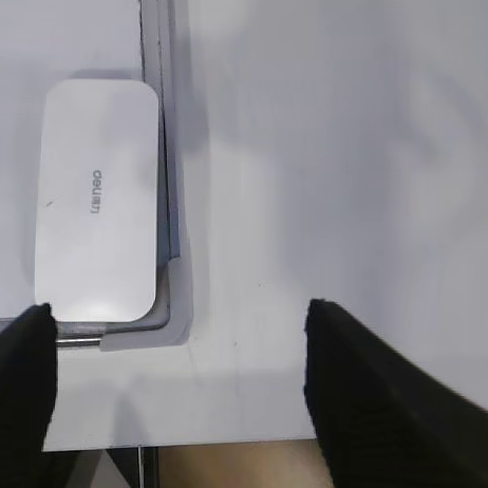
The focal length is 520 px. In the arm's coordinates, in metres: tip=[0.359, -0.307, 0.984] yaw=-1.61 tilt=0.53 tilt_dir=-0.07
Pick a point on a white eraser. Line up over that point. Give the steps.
White eraser: at (96, 201)
Where the gripper would land: (169, 306)
Error right in the picture: about -0.036 m
Error up in the picture: about 0.053 m
Picture right, in the arm's axes = (cos(yaw), sin(yaw)) = (cos(-1.61), sin(-1.61)) = (-0.039, -0.999)
Picture up, in the arm's axes = (-sin(yaw), cos(yaw)) = (0.999, -0.039)
Move = error right * picture right + error up * picture up = -0.036 * (-0.039, -0.999) + 0.053 * (0.999, -0.039) = (0.054, 0.034) m
Target = tip + move = (0.359, -0.307) + (0.054, 0.034) = (0.413, -0.273) m
Length of the move = sqrt(0.054^2 + 0.034^2) = 0.064 m
Lined up before moving (within 0.02 m)? 0.064 >= 0.02, so no
